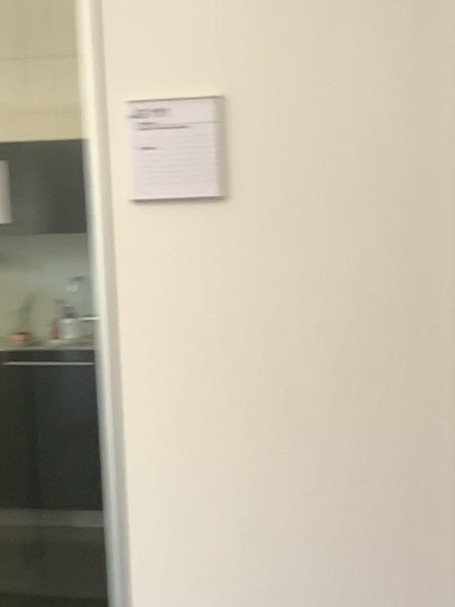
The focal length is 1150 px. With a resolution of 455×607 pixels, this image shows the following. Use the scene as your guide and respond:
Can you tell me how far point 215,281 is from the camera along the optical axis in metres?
2.53

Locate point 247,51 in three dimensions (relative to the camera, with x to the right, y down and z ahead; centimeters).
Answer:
(4, -53, 248)

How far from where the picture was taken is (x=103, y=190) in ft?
8.40

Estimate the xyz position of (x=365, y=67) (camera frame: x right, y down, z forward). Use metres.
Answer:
(0.29, -0.48, 2.43)

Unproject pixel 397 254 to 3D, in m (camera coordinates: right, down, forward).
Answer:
(0.36, -0.10, 2.44)

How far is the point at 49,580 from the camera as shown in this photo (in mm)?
4663

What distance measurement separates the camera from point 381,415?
247 centimetres

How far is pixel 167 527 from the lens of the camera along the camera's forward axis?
8.52 feet

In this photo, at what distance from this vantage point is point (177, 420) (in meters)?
2.57

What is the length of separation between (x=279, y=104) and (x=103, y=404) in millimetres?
772

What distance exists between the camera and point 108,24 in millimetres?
2545

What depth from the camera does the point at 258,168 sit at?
249cm

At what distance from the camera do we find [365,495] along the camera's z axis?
2487 millimetres
